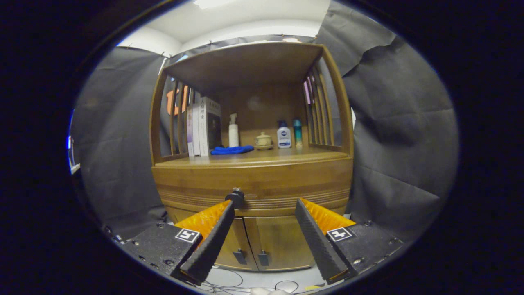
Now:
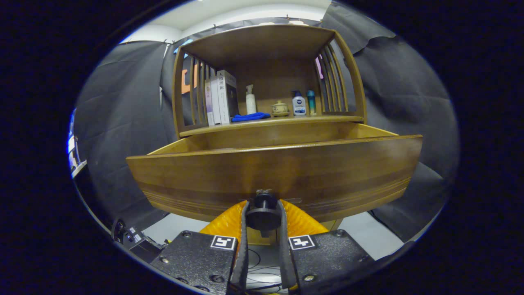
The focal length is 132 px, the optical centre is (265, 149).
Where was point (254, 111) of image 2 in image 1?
[236, 143]
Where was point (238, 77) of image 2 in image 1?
[223, 104]
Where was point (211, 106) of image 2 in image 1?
[191, 136]
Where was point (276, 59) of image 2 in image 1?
[262, 85]
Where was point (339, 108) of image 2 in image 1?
[325, 141]
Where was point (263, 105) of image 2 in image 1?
[247, 136]
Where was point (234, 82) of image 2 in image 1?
[218, 110]
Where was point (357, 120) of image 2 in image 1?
[342, 158]
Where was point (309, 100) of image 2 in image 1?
[295, 130]
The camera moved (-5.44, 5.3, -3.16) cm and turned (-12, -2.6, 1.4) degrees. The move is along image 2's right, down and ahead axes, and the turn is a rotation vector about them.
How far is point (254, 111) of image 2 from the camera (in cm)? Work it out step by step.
Same point in image 1: (236, 143)
Lens distortion: too large to triangulate
Depth by eye ≈ 59.4 cm
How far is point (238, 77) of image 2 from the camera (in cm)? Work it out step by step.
Same point in image 1: (223, 104)
Lens distortion: too large to triangulate
Depth by eye ≈ 57.8 cm
